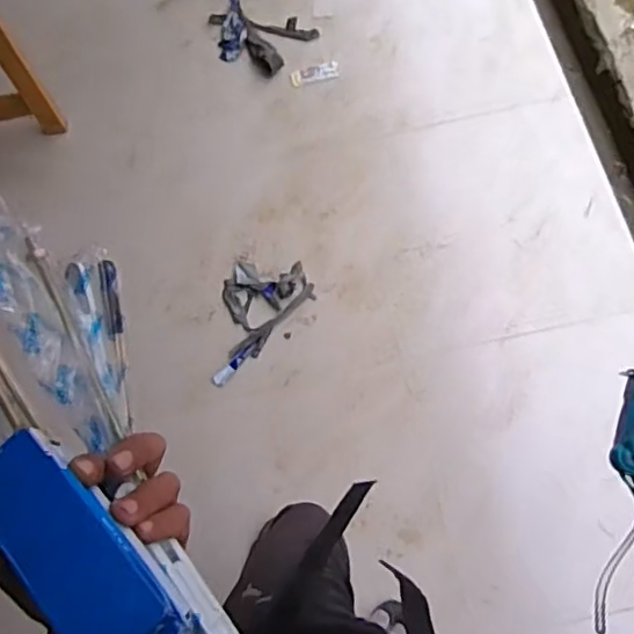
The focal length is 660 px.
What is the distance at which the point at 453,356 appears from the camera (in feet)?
4.99

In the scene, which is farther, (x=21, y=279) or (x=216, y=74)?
(x=216, y=74)

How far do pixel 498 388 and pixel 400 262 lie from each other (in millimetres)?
373

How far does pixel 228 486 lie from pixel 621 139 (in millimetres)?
1516

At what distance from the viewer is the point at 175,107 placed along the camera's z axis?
5.975ft

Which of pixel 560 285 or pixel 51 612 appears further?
pixel 560 285

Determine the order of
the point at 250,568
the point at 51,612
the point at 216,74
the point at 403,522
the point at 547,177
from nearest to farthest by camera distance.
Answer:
the point at 51,612
the point at 250,568
the point at 403,522
the point at 547,177
the point at 216,74

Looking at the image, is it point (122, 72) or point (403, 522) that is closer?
point (403, 522)

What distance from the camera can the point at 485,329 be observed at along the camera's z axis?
153.5 centimetres

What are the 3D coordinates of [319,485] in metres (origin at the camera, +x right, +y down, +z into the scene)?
(0.004, 0.367, 1.425)

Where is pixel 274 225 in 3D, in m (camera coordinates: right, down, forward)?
(-0.107, -0.224, 1.646)

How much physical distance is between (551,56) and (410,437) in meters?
1.09

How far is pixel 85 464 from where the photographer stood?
15.35 inches

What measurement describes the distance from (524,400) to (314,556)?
0.94m

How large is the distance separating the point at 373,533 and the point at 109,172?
116.5 cm

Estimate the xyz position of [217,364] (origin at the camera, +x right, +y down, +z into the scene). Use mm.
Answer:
(-232, 112, 1532)

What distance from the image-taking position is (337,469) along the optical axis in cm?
144.0

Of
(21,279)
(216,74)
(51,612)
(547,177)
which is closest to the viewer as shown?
(51,612)

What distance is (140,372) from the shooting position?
1522 millimetres

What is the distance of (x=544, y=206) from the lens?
161.7 cm

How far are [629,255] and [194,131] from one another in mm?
1126

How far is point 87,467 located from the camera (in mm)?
389

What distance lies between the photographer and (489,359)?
59.82 inches
